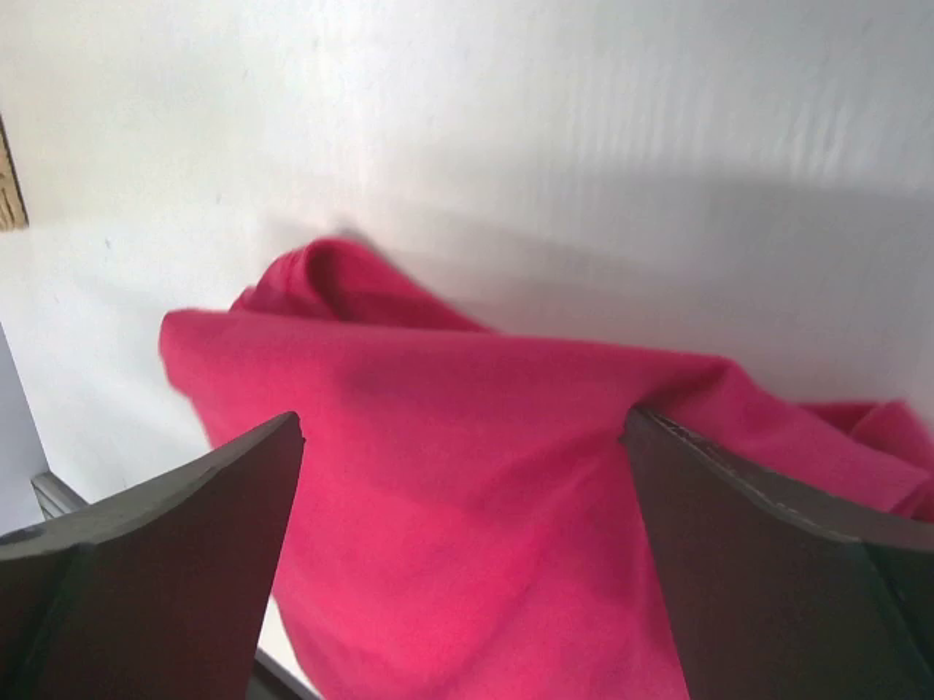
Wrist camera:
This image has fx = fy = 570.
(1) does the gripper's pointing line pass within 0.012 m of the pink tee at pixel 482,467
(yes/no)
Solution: no
